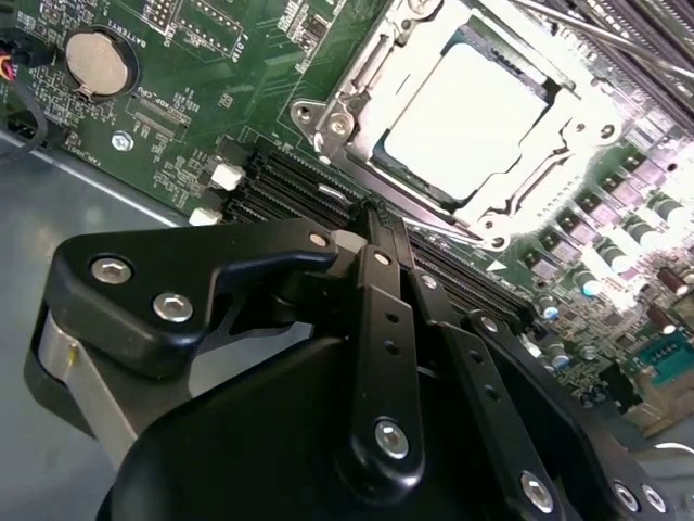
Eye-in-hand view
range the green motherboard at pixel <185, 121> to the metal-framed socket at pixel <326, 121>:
5.3 cm
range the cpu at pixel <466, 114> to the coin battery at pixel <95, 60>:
12.6 cm
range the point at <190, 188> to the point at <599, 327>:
19.8 cm
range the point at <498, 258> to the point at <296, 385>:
13.5 cm
